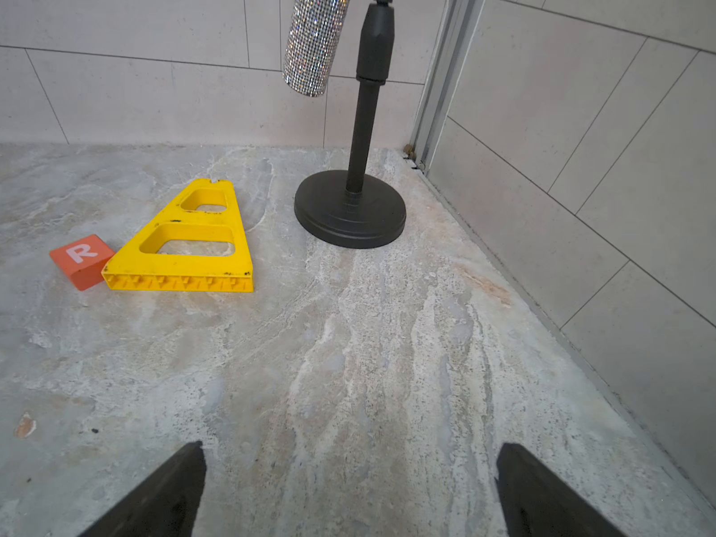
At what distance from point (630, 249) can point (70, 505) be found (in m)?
0.389

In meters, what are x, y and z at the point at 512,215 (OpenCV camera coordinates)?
(0.178, -0.055, 0.359)

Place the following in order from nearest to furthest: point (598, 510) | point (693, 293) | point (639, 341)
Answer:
point (598, 510) → point (693, 293) → point (639, 341)

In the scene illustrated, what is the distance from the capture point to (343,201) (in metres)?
0.313

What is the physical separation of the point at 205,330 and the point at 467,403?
0.593ft

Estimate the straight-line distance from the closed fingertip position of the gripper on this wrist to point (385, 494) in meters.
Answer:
0.081

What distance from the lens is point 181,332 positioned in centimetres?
19.5

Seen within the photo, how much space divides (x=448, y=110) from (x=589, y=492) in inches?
17.64

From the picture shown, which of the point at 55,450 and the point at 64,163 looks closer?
the point at 55,450

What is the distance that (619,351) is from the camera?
0.258 m

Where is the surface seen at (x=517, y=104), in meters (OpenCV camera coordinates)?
(0.175, -0.168, 0.352)

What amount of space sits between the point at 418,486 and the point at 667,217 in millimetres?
252

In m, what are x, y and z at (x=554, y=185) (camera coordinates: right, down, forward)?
(0.194, -0.075, 0.312)

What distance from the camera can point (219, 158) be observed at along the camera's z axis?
369 mm

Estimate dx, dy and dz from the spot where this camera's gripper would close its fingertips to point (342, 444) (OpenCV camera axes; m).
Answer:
(-0.005, 0.036, 0.073)

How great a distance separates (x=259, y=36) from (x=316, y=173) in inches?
6.89

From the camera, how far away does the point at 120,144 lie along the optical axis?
38.7 centimetres

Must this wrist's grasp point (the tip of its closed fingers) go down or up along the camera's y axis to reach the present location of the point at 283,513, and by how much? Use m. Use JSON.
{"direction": "down", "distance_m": 0.053}

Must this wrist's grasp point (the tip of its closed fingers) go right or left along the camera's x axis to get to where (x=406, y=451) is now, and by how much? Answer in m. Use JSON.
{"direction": "right", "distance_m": 0.031}

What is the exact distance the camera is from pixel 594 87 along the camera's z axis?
0.910ft

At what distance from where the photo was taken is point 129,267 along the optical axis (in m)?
0.208

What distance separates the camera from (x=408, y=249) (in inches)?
11.75

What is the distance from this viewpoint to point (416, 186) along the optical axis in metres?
0.390

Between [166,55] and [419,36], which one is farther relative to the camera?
[419,36]

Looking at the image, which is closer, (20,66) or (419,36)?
(20,66)

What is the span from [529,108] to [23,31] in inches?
20.61

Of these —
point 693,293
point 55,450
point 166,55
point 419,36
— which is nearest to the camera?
point 55,450
